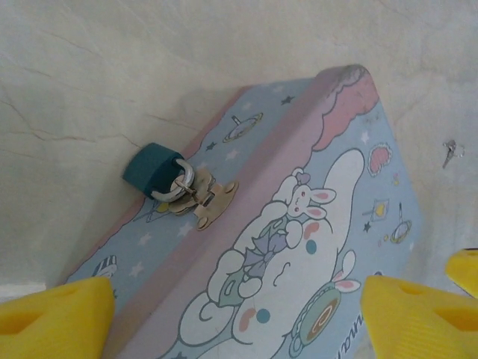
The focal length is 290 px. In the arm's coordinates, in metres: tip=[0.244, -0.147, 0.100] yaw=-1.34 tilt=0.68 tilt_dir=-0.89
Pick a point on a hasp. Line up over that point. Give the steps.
Hasp: at (203, 199)
Spot straight below the gripper: (220, 279)
Offset right in the picture ~ 0.005 m, ignoring height (the point only appears left of the landing spot because of the viewpoint)
Offset up in the picture ~ 0.023 m
Picture right, in the arm's axes = (cos(yaw), sin(yaw)) = (cos(-1.34), sin(-1.34)) = (0.229, -0.973)
Picture up, in the arm's axes = (-sin(yaw), cos(yaw)) = (0.973, 0.229)
Move = offset right * picture right + offset up * picture up = 0.005 * (0.229, -0.973) + 0.023 * (0.973, 0.229) = (0.024, 0.000) m
New position = tip + move = (0.244, -0.147) + (0.024, 0.000) = (0.268, -0.147) m
Distance to move = sqrt(0.024**2 + 0.000**2) = 0.024 m
Lined up before the move (within 0.02 m)? 0.024 >= 0.02, so no
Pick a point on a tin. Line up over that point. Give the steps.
Tin: at (299, 247)
Spot straight below the gripper: (220, 279)
Offset right in the picture ~ 0.037 m
Offset up in the picture ~ 0.001 m
Picture right, in the arm's axes = (cos(yaw), sin(yaw)) = (cos(-1.34), sin(-1.34)) = (0.229, -0.973)
Picture up, in the arm's axes = (-sin(yaw), cos(yaw)) = (0.973, 0.229)
Move = offset right * picture right + offset up * picture up = 0.037 * (0.229, -0.973) + 0.001 * (0.973, 0.229) = (0.009, -0.036) m
New position = tip + move = (0.244, -0.147) + (0.009, -0.036) = (0.253, -0.183) m
Distance to move = sqrt(0.009**2 + (-0.036)**2) = 0.037 m
Lined up before the move (within 0.02 m)? 0.037 >= 0.02, so no
